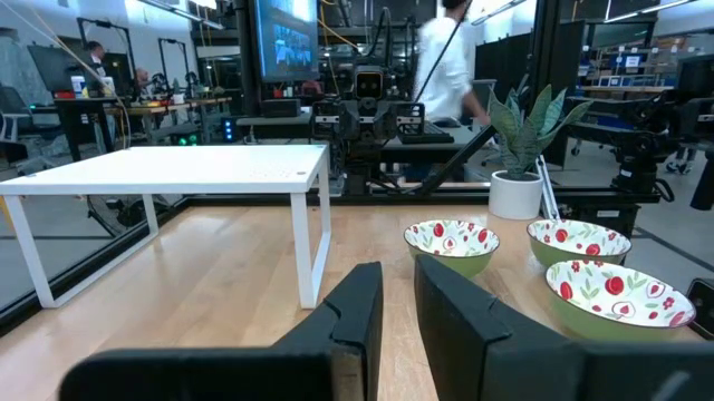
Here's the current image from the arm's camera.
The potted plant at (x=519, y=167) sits 68.8 cm from the camera.
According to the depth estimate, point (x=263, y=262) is 52.7 cm from the camera.
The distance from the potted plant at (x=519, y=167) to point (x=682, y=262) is 234.4 cm.
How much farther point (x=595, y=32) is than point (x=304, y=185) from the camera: 409.6 cm.
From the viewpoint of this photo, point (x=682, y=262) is 223.2 cm away.
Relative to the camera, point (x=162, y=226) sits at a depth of 66.2 cm.
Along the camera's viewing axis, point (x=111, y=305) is 42.4 cm out.
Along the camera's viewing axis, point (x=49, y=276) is 45.1 cm out.
